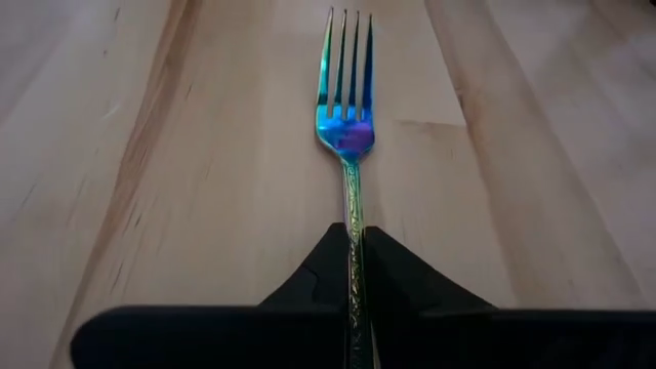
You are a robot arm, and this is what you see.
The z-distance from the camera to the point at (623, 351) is 36 millimeters.
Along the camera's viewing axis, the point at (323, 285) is 66 millimeters out.
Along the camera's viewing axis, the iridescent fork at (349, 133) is 119 millimeters out.
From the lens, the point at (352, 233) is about 108 millimeters away.
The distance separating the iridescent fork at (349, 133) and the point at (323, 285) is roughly 66 millimeters.
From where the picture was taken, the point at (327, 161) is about 120 millimeters away.
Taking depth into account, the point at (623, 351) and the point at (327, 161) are 95 millimeters apart.
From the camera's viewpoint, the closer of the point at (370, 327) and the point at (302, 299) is the point at (302, 299).
